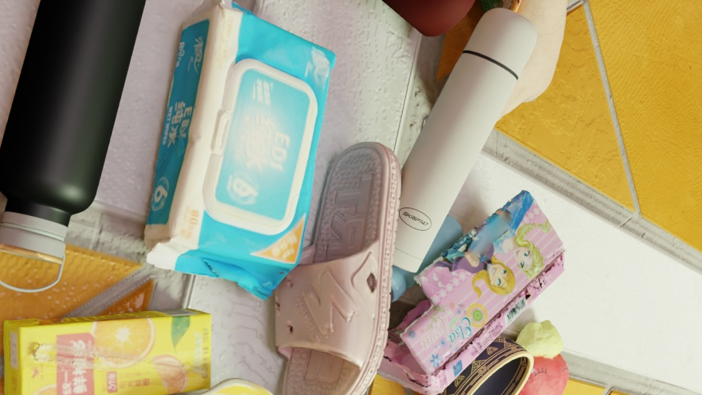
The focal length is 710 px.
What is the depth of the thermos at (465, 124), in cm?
59.4
